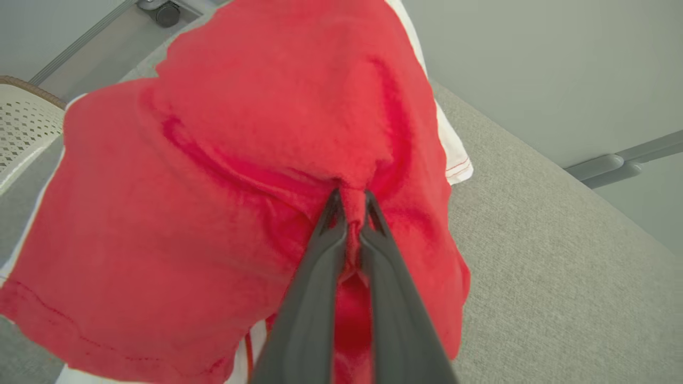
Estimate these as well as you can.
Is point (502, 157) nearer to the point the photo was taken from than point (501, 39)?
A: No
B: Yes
B
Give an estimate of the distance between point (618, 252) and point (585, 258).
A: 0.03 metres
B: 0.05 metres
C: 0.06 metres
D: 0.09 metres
B
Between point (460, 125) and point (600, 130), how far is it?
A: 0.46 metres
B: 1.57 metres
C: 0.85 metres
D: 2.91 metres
A
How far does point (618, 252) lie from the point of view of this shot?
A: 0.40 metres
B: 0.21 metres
B
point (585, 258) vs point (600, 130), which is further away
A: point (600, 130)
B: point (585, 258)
A
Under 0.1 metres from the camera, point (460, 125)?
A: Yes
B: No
B
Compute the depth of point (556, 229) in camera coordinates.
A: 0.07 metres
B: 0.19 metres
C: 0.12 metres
B
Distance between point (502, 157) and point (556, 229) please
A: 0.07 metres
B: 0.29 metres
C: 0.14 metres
A
